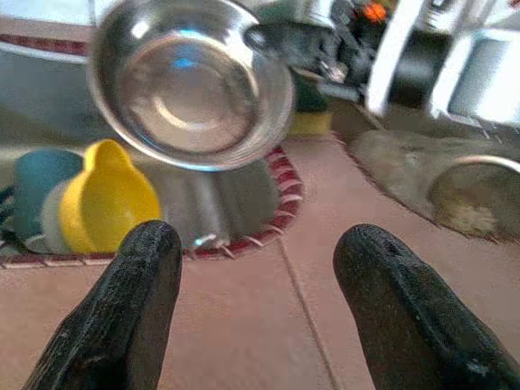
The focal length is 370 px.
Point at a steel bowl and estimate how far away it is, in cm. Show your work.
Position in the image: (179, 85)
Edges: (89, 85), (293, 85)
Size in the image = 293 - 89 = 204 px
True size ≈ 14.3 cm
Depth = focal length · true size / size in the image = 370 · 14.3 / 204 = 25.9 cm
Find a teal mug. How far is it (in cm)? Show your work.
Position in the image: (41, 169)
Edges: (15, 236), (52, 149)
Size in the image = √((52 - 15)² + (236 - 149)²) = 95 px
True size ≈ 9.9 cm
Depth = focal length · true size / size in the image = 370 · 9.9 / 95 = 38.6 cm
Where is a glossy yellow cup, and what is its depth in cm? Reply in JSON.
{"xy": [110, 198], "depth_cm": 36.4}
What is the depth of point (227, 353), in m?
0.174
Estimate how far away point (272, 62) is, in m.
0.277
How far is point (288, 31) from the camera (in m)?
0.249
